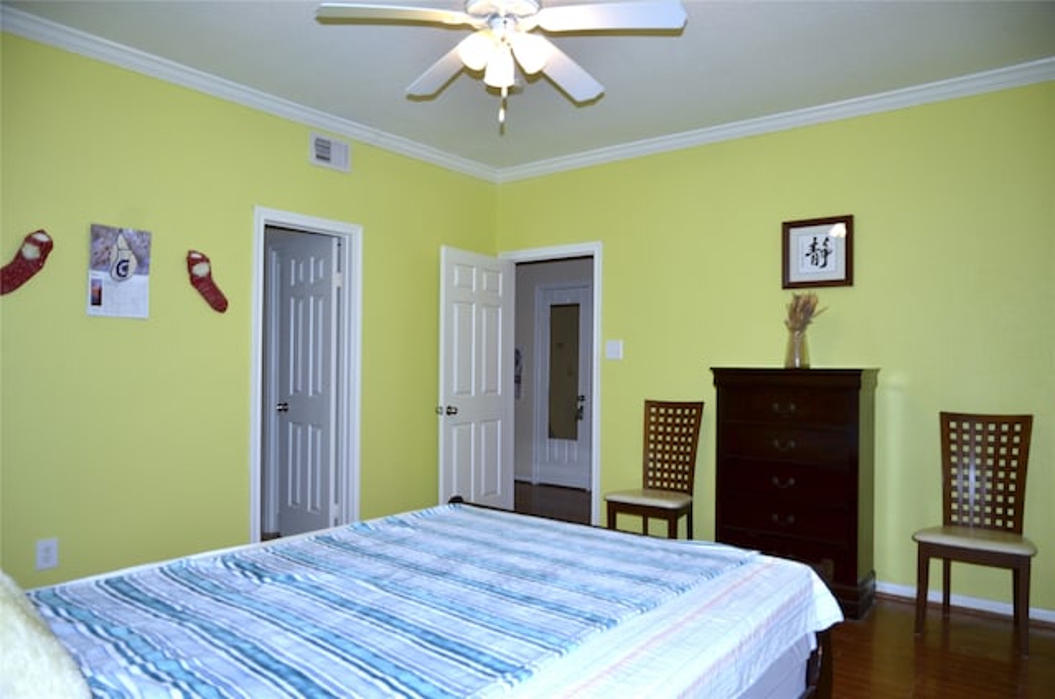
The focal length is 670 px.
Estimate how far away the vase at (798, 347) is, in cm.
361.3
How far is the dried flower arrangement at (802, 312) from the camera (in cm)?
364.8
